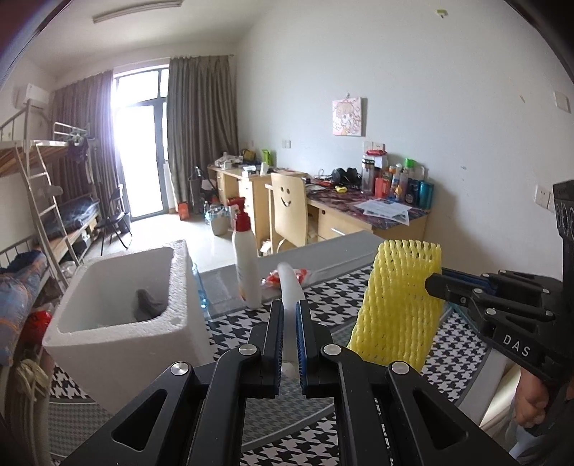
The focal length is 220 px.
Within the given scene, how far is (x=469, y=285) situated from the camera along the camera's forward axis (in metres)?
0.12

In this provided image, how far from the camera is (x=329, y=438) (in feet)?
0.60

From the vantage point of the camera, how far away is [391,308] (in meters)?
0.16

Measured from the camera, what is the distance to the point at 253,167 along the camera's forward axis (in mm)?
1877

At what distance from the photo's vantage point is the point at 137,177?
2.86 meters

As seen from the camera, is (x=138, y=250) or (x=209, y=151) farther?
(x=209, y=151)

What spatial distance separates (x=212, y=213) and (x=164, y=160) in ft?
5.40

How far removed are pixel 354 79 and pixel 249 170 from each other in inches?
46.15

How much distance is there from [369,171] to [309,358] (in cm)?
128.8

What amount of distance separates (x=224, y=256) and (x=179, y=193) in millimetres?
1827

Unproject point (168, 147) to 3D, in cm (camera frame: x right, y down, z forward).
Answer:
(-189.6, -162.3, 284.8)

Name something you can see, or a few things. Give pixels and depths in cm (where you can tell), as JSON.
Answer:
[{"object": "yellow foam net sleeve", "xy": [398, 305]}, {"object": "orange packet", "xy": [302, 275]}, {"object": "box", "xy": [118, 305], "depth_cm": 24.6}, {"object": "houndstooth tablecloth", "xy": [334, 287], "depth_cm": 45.5}]

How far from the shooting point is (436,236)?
3.513ft

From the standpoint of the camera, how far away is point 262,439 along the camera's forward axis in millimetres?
184

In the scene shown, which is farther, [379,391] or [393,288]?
[393,288]

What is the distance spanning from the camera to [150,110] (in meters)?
2.52

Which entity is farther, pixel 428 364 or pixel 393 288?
pixel 428 364

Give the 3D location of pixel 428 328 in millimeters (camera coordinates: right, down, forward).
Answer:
(110, 63, 142)
